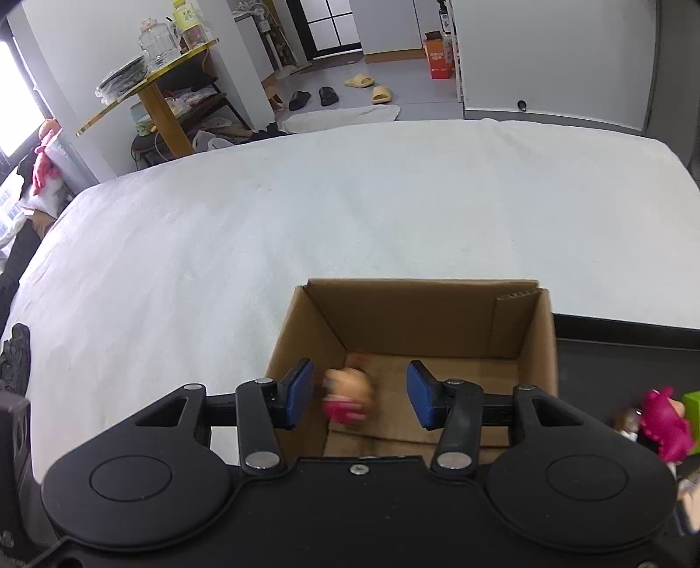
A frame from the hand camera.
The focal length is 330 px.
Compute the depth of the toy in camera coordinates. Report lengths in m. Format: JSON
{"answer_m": 0.193}
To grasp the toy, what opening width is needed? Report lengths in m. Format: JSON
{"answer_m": 0.031}
